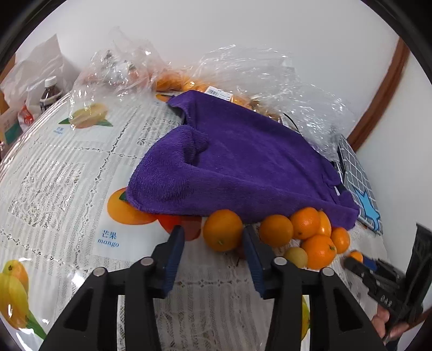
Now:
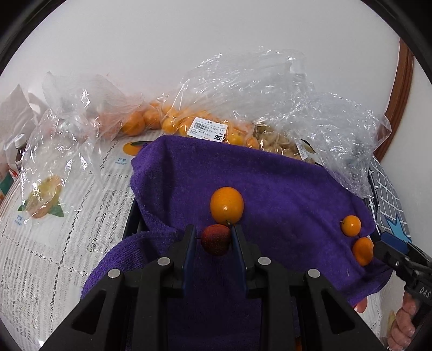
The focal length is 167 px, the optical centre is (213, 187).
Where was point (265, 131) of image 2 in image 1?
[257, 104]
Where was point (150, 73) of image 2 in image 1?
[174, 49]
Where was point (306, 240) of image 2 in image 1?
[285, 169]
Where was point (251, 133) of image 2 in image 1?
[248, 103]
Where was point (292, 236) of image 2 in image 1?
[276, 163]
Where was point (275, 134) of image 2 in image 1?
[265, 106]
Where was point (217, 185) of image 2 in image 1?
[225, 127]
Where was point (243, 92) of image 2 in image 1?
[245, 75]
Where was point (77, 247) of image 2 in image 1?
[128, 142]
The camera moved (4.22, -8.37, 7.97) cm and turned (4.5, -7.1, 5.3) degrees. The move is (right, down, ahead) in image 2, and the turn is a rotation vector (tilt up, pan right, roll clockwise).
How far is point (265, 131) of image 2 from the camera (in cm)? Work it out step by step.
In image 1: (257, 104)
Lens distortion: too large to triangulate
Depth by eye ≈ 28.1 cm
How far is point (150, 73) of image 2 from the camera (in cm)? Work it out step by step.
In image 1: (174, 49)
Lens distortion: too large to triangulate
Depth by eye ≈ 27.0 cm
